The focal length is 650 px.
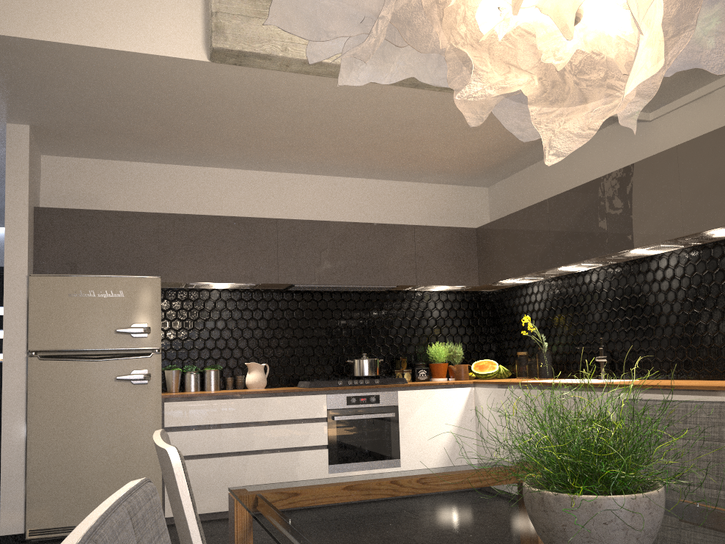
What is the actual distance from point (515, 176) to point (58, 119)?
12.3 feet

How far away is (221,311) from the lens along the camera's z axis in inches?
208

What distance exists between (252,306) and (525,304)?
236 centimetres

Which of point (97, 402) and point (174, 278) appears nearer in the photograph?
point (97, 402)

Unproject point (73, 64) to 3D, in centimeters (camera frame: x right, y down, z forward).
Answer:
(-157, -112, 359)

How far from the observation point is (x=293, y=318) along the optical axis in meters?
5.48

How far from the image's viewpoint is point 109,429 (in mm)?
4214

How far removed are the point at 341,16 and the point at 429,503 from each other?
1103mm

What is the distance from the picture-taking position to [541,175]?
556 centimetres

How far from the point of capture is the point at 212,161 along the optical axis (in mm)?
5292

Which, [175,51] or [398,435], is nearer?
[175,51]

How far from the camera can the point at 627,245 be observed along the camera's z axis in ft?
13.4

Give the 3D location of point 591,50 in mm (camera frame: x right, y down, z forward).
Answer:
(473, -458, 1372)

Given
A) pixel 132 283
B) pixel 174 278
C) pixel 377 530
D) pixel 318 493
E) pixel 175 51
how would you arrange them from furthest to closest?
pixel 174 278, pixel 132 283, pixel 175 51, pixel 318 493, pixel 377 530

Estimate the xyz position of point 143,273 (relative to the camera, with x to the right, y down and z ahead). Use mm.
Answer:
(-1616, 9, 4786)

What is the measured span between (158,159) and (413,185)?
227cm

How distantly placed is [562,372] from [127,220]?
3.56 meters

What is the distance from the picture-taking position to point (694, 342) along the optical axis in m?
4.00

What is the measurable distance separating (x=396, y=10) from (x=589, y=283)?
155 inches

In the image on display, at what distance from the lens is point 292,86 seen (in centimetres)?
396

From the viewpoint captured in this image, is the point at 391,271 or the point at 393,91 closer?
the point at 393,91

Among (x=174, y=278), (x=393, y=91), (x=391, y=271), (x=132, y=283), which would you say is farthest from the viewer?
(x=391, y=271)

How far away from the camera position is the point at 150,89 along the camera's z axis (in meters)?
3.93
